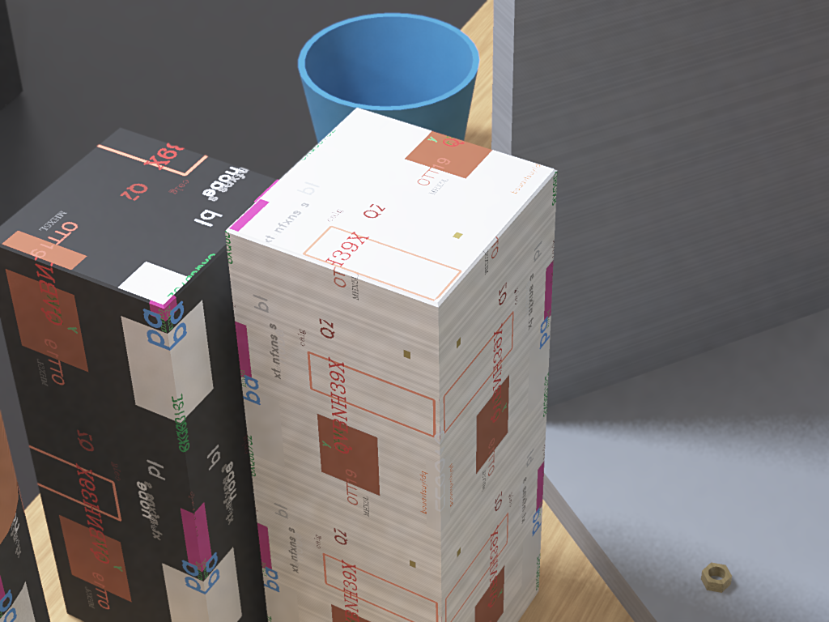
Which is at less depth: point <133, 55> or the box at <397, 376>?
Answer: Closer: the box at <397, 376>
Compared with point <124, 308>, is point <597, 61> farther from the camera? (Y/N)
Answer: Y.
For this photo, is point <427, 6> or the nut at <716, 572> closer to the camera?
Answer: The nut at <716, 572>.
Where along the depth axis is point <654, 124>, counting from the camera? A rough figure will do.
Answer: It's about 0.65 m away.
